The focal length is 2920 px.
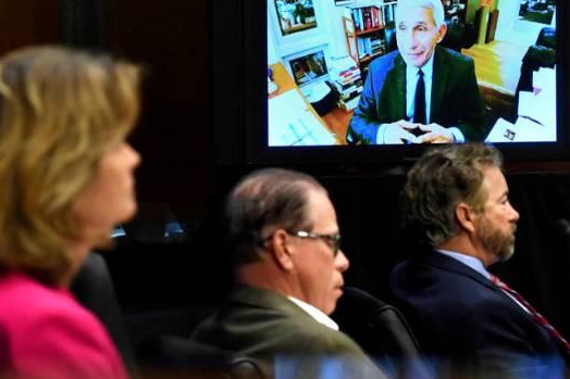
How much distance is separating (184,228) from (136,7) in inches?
48.2

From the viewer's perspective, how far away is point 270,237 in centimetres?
491

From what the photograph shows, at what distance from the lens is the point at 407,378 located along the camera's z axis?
182 inches

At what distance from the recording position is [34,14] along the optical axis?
11.9 m

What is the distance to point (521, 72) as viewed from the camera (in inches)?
402

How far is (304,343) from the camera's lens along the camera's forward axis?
4427 mm

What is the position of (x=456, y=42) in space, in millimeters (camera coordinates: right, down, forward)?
(600, -514, 10219)

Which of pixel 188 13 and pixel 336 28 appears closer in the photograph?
pixel 336 28

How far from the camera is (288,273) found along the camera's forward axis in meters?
4.88

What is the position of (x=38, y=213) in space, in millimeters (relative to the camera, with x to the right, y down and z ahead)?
(-253, 25, 3013)

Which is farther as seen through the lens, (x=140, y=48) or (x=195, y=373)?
(x=140, y=48)

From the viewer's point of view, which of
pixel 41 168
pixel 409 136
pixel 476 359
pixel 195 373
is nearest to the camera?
pixel 41 168

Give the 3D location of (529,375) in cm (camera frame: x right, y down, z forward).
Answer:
(49, 37, 579)

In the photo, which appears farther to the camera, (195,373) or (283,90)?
(283,90)

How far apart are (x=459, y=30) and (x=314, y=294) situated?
5.41m

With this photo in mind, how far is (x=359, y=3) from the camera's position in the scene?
10.2 metres

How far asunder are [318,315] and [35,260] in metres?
1.89

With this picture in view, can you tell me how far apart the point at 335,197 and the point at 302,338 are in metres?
5.06

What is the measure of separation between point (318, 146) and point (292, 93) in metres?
0.22

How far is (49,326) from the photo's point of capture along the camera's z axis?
2953 millimetres

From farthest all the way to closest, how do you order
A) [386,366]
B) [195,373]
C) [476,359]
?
1. [476,359]
2. [386,366]
3. [195,373]

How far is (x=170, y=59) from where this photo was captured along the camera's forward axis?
1213cm

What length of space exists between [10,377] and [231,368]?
164 cm
